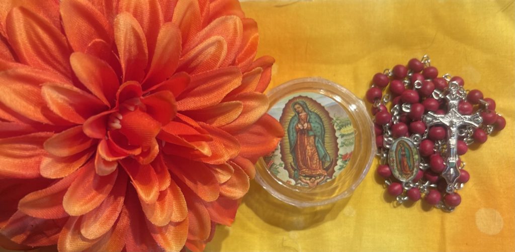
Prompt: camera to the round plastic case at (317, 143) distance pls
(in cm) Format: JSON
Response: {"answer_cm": 22.2}

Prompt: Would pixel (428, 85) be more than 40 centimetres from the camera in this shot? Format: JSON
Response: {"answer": false}

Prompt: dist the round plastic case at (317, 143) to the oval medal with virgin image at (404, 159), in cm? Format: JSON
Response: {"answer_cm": 3.8}

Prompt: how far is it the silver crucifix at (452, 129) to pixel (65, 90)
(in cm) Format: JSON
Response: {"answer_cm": 15.9}

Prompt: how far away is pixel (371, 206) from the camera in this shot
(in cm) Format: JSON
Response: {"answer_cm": 22.4}

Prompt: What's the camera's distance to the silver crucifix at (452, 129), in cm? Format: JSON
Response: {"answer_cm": 21.8}

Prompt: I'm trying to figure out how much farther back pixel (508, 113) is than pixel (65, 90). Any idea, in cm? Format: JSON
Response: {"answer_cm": 8.9}

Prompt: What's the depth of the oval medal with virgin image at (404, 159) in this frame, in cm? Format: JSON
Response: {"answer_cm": 21.7}

